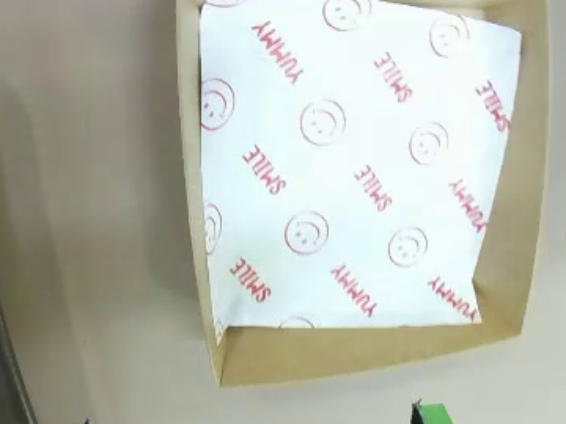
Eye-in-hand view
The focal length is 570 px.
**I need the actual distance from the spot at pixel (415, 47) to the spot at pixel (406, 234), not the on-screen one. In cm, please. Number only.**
7.5

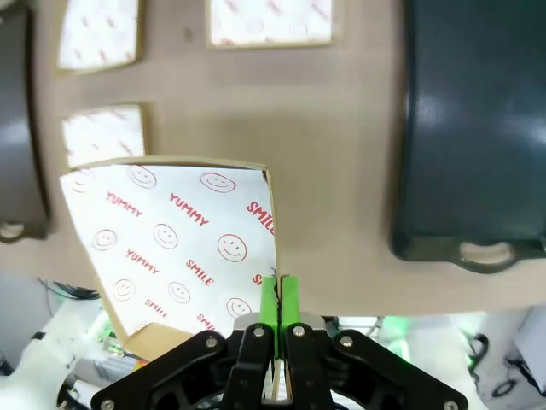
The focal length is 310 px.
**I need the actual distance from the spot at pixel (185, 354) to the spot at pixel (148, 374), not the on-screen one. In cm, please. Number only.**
1.5

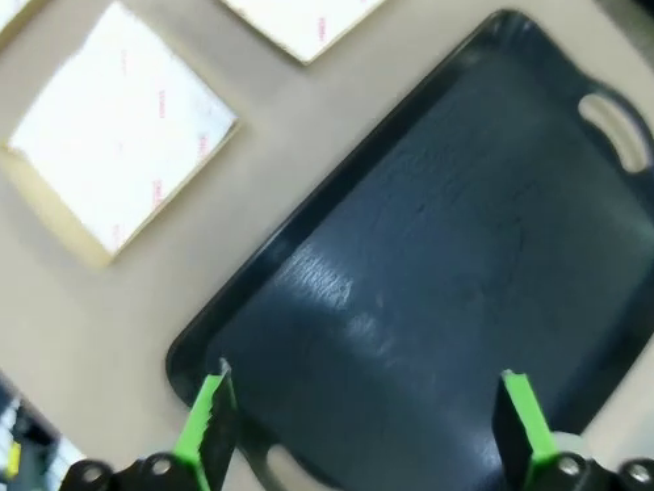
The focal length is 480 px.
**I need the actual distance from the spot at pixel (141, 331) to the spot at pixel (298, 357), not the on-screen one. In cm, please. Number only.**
11.6

